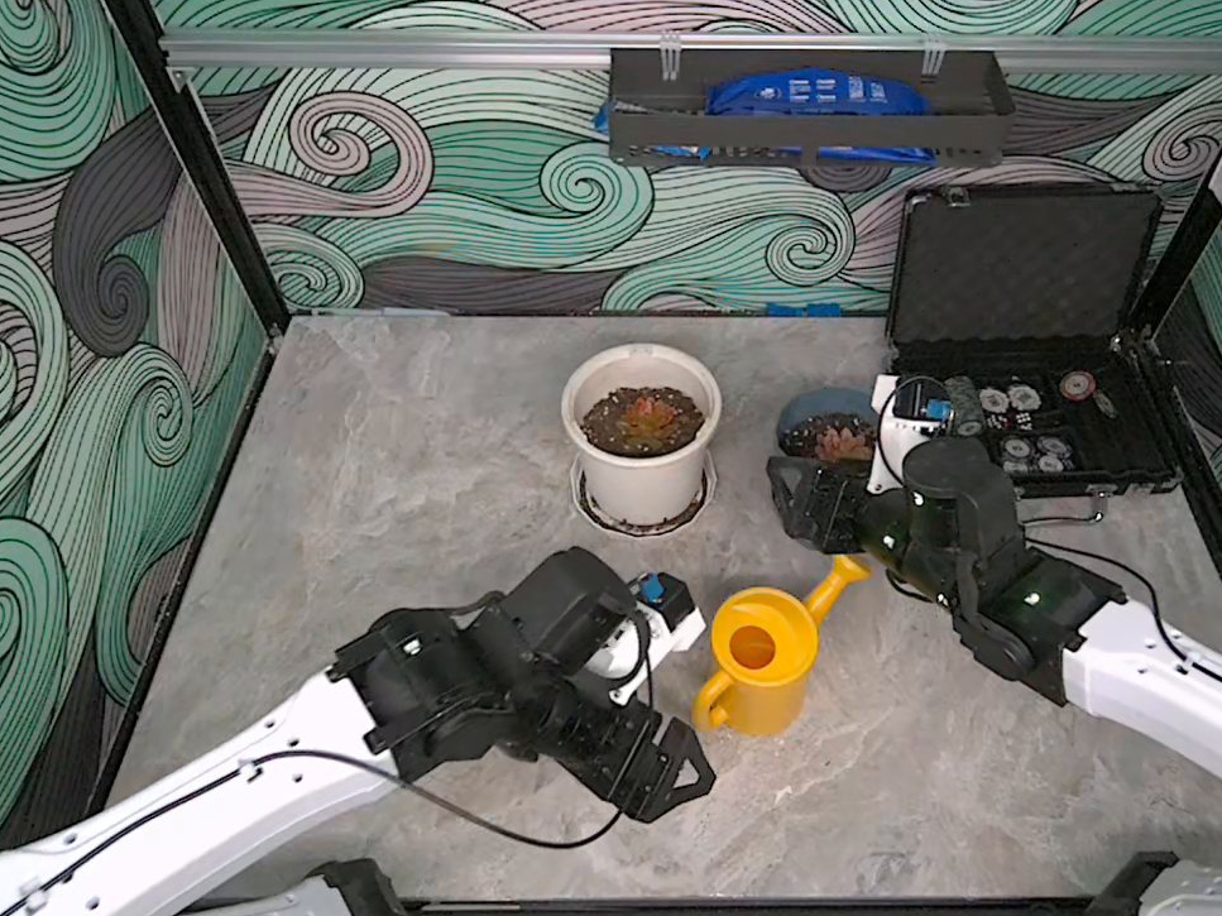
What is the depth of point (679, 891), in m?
0.789
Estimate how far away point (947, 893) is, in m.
0.787
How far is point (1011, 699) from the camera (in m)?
0.904
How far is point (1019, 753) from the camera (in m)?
0.866
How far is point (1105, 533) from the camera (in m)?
1.021
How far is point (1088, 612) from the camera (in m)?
0.572
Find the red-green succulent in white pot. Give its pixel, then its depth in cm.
(632, 421), 97.9 cm
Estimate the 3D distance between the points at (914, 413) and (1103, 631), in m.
0.199
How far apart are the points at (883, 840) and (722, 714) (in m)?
0.177
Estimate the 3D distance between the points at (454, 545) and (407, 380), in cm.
26.3
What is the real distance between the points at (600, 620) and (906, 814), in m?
0.451
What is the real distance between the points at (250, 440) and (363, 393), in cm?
14.0
